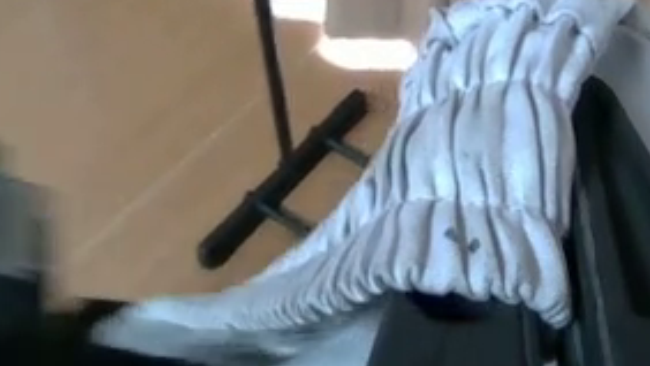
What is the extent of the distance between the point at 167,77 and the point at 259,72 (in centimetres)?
17.4

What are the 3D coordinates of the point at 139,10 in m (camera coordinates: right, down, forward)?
(-0.370, -0.356, 1.621)

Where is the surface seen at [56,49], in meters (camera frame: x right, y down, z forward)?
(-0.513, -0.265, 1.586)

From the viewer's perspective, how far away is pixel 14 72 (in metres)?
1.55

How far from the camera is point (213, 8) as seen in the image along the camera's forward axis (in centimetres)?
159.9

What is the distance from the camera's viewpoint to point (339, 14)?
4.492ft

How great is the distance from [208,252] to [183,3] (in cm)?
61.5

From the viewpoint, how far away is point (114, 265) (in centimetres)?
127.9

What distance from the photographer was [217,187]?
1.35 meters

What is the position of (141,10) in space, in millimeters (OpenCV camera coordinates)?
(-365, -356, 1620)

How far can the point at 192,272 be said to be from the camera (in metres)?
1.25

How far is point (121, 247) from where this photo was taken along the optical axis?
1299 mm

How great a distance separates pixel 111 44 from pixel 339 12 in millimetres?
488

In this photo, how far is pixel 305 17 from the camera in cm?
145.6

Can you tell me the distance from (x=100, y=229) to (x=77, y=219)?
44 mm

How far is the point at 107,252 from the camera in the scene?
51.03 inches
